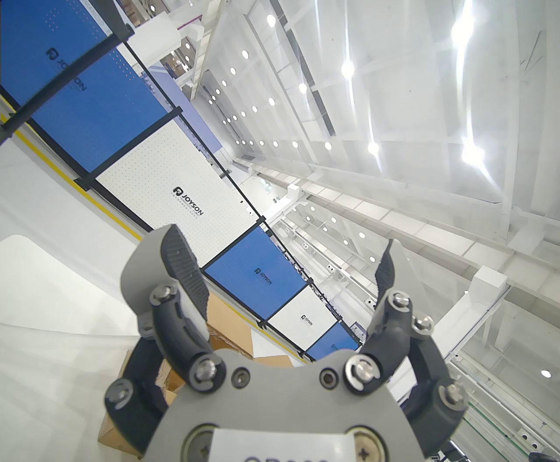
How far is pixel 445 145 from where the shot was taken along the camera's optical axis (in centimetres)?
752.8

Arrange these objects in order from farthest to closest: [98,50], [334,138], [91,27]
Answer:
[334,138] → [91,27] → [98,50]

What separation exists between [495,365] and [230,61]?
865.64 inches

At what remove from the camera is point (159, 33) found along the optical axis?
8.63 metres

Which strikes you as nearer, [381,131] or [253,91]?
[381,131]

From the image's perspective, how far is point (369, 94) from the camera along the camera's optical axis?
332.11 inches

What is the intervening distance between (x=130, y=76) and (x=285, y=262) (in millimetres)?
2756

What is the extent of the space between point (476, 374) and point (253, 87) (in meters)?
19.69

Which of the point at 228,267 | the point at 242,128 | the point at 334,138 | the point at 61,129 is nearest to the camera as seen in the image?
the point at 61,129

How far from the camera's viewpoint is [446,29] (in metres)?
5.30

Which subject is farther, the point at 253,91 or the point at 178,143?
the point at 253,91

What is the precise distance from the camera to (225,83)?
45.858 feet

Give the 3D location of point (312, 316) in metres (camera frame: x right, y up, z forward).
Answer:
(0.498, -1.634, 3.949)

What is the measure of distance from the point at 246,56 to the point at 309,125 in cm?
546.0

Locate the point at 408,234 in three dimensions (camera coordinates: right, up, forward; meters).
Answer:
(5.357, -0.146, 9.052)

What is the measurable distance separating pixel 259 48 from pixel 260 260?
12.60m

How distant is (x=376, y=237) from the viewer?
1101.4 cm

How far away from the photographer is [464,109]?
6.39 metres

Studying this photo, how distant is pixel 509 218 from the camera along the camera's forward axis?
23.409ft

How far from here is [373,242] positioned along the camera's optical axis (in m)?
11.38

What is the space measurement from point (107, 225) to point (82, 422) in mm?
1992

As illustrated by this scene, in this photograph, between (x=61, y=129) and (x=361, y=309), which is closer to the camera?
(x=61, y=129)

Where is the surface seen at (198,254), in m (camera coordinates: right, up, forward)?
(-1.098, -0.301, 2.616)
